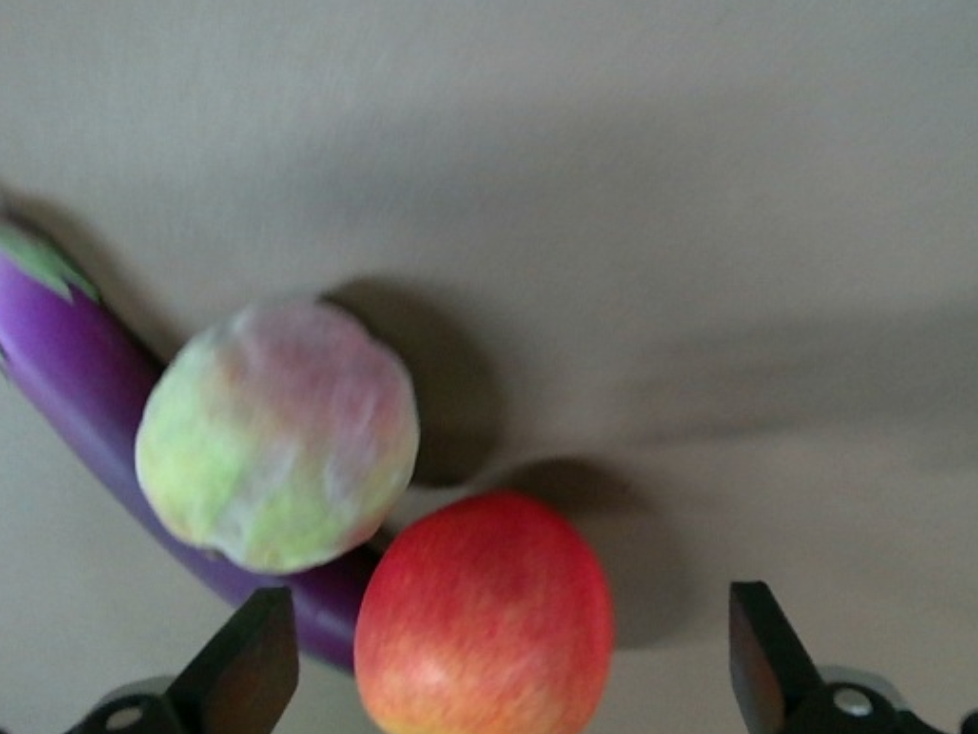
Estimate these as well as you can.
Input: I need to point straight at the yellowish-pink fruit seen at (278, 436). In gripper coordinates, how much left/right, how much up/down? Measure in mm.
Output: Left: 59 mm and up: 31 mm.
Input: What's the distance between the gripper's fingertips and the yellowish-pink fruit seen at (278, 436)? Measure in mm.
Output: 71 mm.
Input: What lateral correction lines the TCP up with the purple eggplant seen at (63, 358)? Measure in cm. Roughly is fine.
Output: Left: 15 cm.
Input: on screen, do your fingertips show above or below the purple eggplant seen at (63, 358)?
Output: Below.
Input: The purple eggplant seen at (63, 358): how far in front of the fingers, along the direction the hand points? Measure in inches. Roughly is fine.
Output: 3 in.
